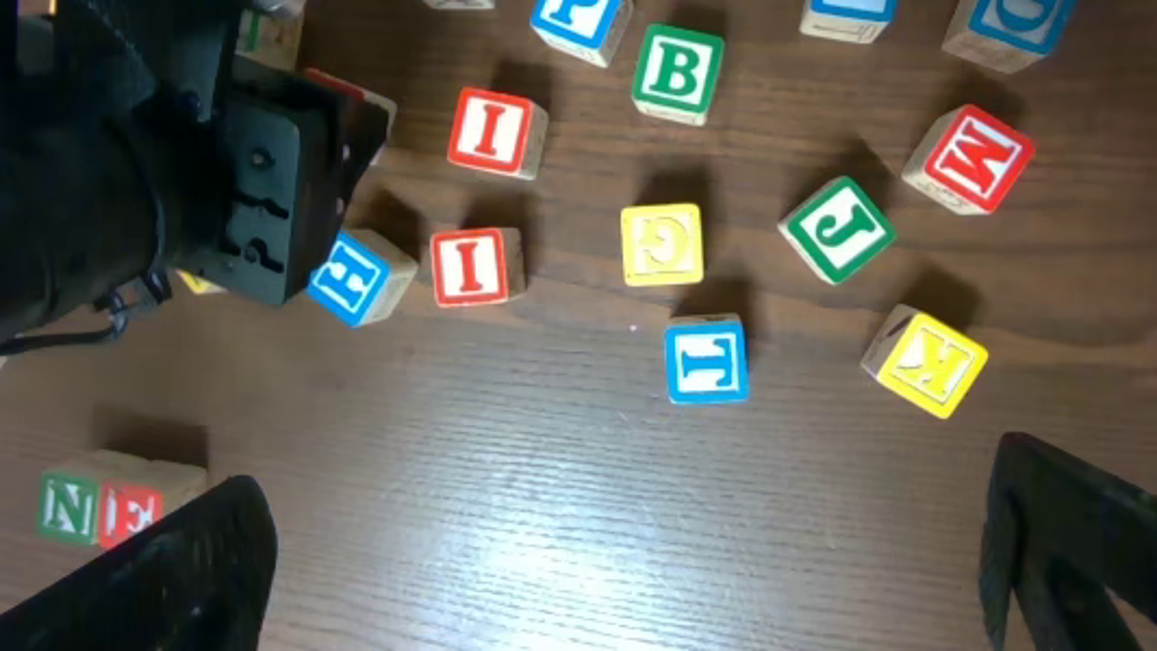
**What would you say the width of the blue cube at pixel (704, 339) is? (Unit: m)**
I'd put it at 0.030 m.

**Is the width of the yellow-faced cube at pixel (660, 228) above 0.017 m?**
Yes

**is the green-edged cube at pixel (838, 231) over 0.02 m wide**
Yes

